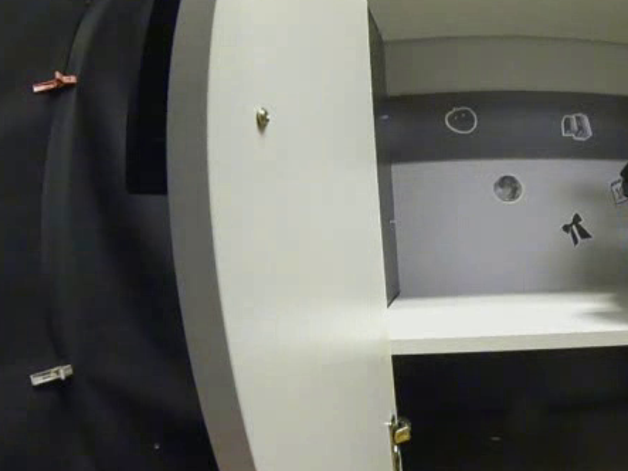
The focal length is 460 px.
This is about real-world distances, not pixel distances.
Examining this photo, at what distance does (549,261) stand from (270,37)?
53.9cm

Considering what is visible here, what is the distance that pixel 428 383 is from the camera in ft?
1.92

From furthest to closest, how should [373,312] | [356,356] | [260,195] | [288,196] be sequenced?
[373,312] → [356,356] → [288,196] → [260,195]

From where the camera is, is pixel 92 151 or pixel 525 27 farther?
pixel 92 151

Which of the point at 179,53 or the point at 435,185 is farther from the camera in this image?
the point at 435,185

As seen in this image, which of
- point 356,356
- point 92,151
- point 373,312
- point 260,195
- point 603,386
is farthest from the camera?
point 92,151

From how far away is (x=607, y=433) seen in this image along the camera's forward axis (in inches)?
16.06

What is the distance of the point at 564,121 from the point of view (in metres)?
0.56

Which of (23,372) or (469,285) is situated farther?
(23,372)

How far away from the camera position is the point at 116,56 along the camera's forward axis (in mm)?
955

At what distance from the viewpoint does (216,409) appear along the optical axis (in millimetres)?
127

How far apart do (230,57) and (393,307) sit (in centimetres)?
42.8

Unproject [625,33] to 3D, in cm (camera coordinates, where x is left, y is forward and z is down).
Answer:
(-41.8, 49.7, -38.0)

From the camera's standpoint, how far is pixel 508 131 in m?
0.58

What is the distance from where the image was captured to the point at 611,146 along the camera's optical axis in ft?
1.77

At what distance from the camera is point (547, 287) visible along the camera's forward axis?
1.858 ft

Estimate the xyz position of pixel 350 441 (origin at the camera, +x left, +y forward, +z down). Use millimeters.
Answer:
(-17, 227, 129)

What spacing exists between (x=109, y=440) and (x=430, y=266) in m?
0.84

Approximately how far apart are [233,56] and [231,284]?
0.277ft

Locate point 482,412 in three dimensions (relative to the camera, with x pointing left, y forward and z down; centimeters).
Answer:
(-22.6, 53.9, 26.9)

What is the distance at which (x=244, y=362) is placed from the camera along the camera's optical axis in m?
0.13

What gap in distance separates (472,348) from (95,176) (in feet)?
2.98

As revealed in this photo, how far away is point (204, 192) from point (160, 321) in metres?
0.89
